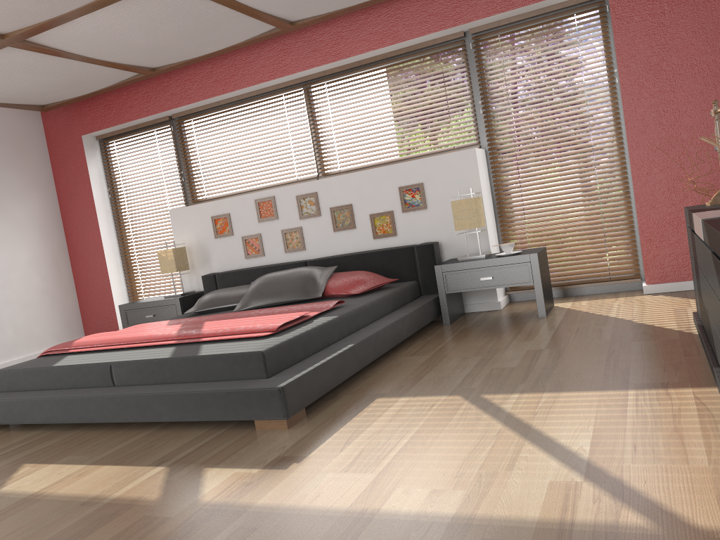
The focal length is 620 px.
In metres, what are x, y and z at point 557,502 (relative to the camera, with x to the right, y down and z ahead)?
(0.51, 0.60, 1.61)

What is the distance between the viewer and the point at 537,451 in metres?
1.96

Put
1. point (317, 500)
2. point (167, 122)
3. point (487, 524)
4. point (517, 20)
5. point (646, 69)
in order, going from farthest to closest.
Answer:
point (167, 122)
point (517, 20)
point (646, 69)
point (317, 500)
point (487, 524)

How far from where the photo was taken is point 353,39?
4903mm

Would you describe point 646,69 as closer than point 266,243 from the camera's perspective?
Yes

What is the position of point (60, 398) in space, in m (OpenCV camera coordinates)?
(-1.49, 0.64, 3.10)

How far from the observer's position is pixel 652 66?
4.08m

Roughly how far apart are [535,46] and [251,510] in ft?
12.8

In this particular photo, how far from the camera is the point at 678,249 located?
4165mm

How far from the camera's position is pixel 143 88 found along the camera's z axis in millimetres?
5812

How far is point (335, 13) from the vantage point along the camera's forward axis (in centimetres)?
463

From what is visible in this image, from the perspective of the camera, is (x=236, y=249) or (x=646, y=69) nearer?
(x=646, y=69)

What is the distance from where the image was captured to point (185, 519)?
1.88 meters

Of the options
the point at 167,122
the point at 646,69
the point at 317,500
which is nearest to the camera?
the point at 317,500

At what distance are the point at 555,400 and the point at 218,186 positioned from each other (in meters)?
4.28

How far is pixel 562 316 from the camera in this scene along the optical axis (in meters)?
3.97

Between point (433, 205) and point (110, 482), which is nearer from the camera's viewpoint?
point (110, 482)

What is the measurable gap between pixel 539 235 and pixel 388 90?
1.66 metres

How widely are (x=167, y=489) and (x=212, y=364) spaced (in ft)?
2.57

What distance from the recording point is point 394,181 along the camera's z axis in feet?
15.8

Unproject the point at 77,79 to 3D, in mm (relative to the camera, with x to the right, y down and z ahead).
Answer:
(-2322, -1570, 5128)

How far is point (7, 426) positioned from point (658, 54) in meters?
4.56

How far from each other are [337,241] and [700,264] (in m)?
2.97
